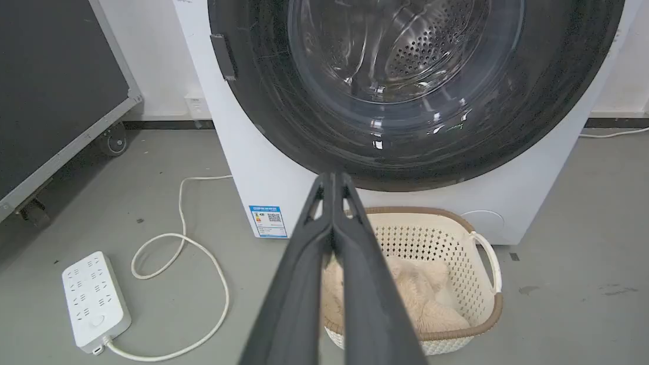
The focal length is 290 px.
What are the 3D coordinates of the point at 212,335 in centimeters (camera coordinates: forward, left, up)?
(58.6, 21.8, -29.9)

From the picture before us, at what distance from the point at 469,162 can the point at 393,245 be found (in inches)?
10.17

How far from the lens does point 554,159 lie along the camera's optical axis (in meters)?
0.459

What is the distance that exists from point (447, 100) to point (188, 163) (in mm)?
907

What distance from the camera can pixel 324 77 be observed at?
447 millimetres

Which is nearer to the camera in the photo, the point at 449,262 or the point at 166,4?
the point at 449,262

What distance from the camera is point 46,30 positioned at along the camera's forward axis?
0.777m

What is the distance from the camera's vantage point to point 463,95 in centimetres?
43.1

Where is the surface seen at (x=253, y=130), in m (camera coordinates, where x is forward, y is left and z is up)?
(0.499, 0.123, 0.090)

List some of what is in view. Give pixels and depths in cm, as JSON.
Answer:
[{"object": "black wheeled case", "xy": [39, 77], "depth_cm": 77.8}, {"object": "door", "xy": [261, 113], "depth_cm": 43.6}]

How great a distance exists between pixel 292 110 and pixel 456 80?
262 millimetres

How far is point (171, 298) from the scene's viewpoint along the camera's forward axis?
2.149 ft

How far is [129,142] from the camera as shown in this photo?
1197mm

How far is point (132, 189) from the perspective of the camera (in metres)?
0.965

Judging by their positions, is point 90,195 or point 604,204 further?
point 90,195

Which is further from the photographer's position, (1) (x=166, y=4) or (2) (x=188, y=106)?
(2) (x=188, y=106)

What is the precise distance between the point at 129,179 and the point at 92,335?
0.572m

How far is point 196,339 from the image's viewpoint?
22.99 inches
